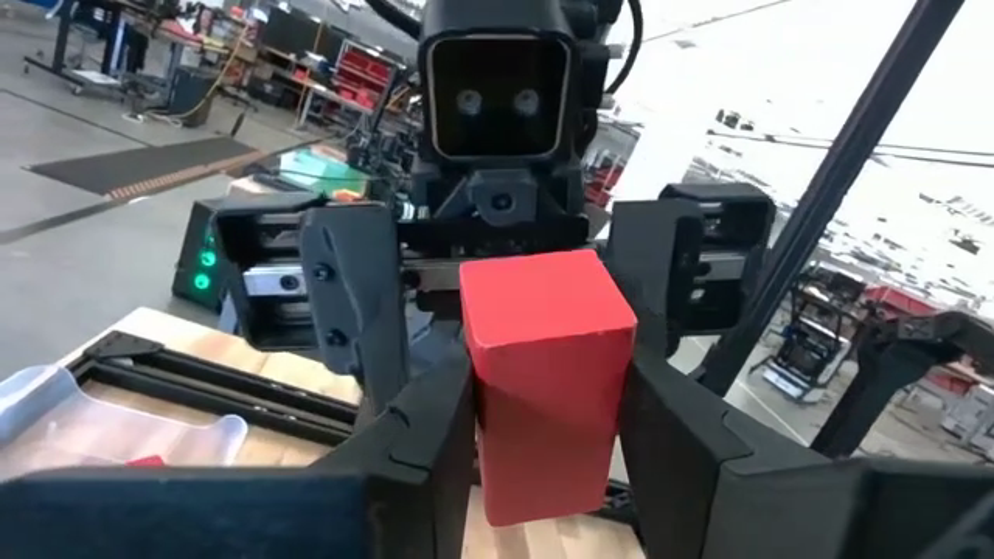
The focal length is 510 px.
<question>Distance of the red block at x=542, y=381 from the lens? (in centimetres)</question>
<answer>Approx. 9.5 centimetres</answer>
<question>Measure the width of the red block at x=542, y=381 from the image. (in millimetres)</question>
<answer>Approx. 28 millimetres</answer>
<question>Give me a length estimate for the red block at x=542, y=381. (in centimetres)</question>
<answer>Approx. 6.1 centimetres</answer>
